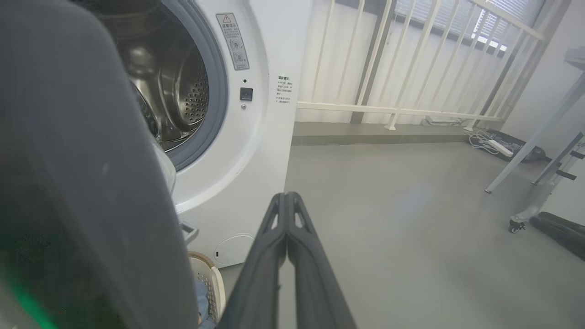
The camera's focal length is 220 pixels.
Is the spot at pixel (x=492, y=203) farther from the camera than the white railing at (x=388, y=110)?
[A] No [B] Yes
A
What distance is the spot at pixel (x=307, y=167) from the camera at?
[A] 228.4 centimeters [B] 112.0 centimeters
B
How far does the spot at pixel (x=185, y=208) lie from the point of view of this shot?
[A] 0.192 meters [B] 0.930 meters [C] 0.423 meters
C
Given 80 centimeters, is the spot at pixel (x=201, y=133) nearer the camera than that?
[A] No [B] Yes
B
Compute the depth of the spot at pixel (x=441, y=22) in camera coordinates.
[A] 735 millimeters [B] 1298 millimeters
B
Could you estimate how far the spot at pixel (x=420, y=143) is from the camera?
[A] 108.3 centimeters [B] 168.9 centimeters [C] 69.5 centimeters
B
